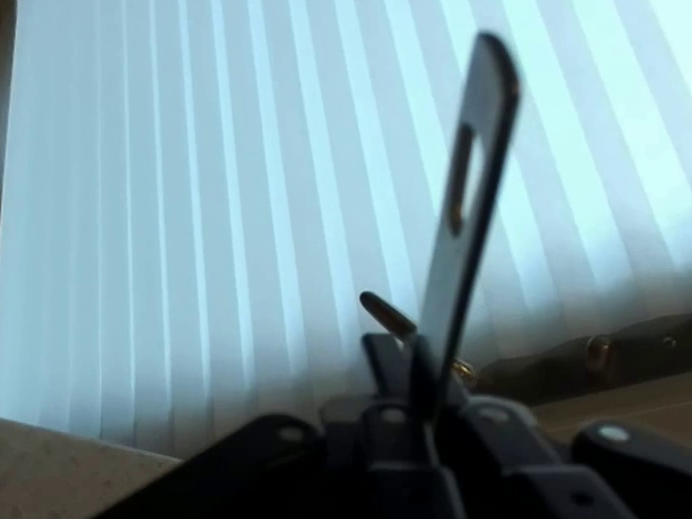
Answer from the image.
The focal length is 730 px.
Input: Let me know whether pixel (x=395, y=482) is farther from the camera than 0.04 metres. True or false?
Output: True.
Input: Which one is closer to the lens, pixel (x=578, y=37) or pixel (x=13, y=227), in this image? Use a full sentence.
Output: Looking at pixel (x=578, y=37) and pixel (x=13, y=227), what sits nearer the lens is pixel (x=578, y=37).
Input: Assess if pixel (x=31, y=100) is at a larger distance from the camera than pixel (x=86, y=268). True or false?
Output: True.
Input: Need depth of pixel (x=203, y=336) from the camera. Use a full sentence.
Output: From where the picture was taken, pixel (x=203, y=336) is about 0.708 metres away.
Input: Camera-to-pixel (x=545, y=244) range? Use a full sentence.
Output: The scene depth at pixel (x=545, y=244) is 0.593 metres.
